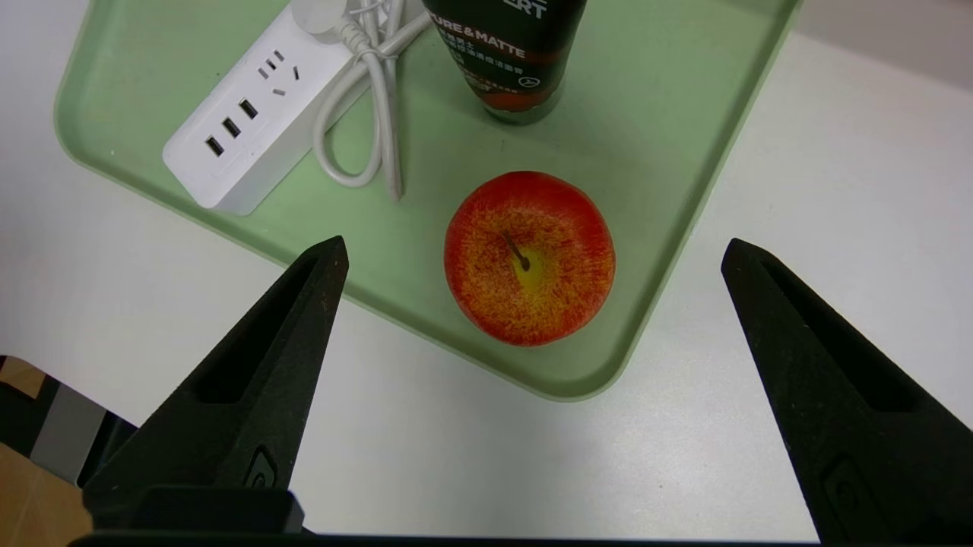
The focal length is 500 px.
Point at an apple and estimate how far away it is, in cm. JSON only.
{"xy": [528, 238], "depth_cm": 20.4}
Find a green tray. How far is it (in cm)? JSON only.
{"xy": [670, 55], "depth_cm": 25.7}
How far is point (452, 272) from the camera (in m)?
0.212
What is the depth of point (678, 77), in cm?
25.7
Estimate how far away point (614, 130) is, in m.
0.262
